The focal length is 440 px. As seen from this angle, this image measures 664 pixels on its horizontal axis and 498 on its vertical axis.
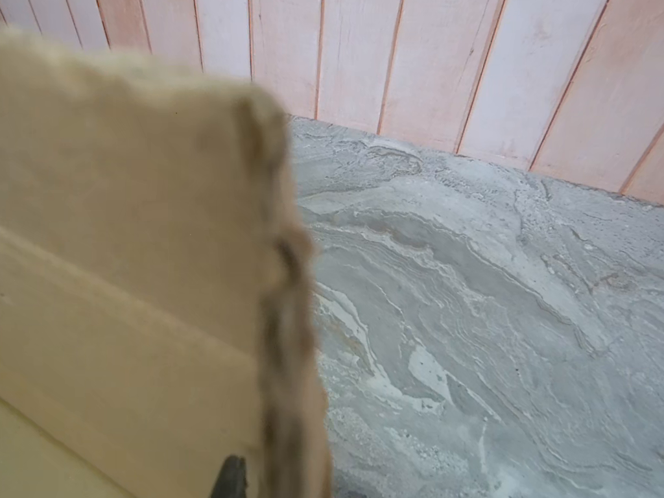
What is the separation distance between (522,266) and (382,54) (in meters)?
0.208

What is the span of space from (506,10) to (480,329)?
0.229 meters

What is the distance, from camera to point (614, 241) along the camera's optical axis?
1.256ft

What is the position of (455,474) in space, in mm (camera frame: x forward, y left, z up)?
(267, -66, -119)

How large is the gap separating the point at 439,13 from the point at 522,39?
0.067 meters

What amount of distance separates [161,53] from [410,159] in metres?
0.308

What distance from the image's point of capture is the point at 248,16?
0.419 m

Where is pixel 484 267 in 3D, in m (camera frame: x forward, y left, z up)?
(0.359, -0.111, -0.012)

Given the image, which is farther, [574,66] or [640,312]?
[574,66]

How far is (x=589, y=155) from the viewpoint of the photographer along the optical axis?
410mm

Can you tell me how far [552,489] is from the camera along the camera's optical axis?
0.269 m

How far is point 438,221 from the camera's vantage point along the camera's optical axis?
384mm

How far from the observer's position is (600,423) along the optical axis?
0.294 m

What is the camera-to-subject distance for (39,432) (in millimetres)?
241

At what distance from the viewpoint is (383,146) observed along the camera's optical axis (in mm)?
439

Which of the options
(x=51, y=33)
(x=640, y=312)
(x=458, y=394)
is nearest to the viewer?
(x=458, y=394)

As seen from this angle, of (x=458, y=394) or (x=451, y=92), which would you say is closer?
(x=458, y=394)

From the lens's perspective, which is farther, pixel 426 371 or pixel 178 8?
pixel 178 8

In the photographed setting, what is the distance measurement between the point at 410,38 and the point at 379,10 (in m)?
0.035

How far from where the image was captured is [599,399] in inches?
11.95

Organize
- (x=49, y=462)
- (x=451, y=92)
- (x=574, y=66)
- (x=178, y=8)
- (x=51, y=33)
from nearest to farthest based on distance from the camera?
(x=49, y=462) → (x=574, y=66) → (x=451, y=92) → (x=178, y=8) → (x=51, y=33)

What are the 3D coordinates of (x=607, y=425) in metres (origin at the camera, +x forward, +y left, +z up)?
(0.294, -0.159, -0.096)

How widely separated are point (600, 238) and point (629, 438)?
0.150 metres
